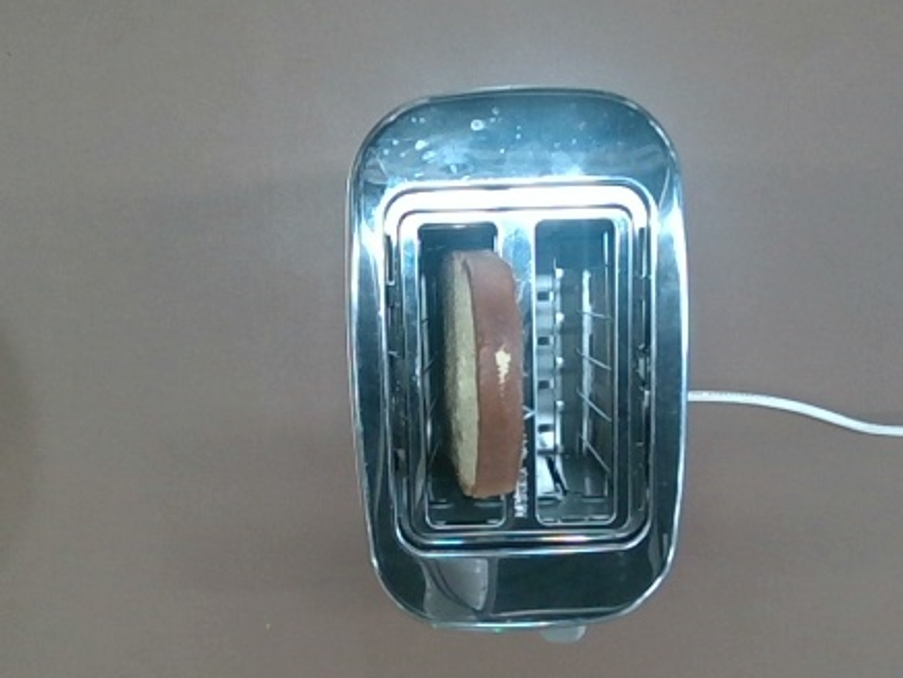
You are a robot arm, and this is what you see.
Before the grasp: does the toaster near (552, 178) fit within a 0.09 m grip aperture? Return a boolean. false
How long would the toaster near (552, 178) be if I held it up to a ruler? 0.248 m
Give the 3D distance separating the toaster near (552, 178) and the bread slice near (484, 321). 0.084 m
